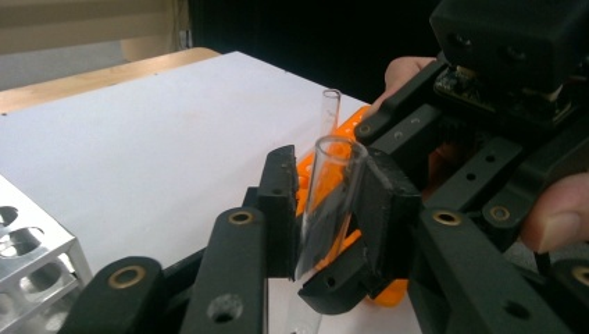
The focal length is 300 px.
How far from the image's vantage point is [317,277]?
10.3cm

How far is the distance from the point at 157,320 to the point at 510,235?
0.11 m

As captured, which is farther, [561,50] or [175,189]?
[175,189]

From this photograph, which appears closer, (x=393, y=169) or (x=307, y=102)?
(x=393, y=169)

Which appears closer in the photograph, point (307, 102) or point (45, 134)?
point (45, 134)

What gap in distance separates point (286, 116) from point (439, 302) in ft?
1.30

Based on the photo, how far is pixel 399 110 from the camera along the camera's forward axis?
13.5 cm

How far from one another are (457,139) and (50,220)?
20.9 cm

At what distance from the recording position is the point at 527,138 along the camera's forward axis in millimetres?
110

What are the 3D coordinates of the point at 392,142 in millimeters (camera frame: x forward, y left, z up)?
(126, -41, 10)

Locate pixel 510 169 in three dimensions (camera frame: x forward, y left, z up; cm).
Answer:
(10.9, -7.9, -0.1)

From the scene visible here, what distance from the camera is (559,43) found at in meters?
0.08

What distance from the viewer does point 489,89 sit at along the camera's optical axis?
118mm

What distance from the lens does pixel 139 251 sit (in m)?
0.24

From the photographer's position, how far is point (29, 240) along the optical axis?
15.1 centimetres

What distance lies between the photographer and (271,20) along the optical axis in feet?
4.28

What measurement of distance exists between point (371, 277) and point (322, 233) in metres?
0.03

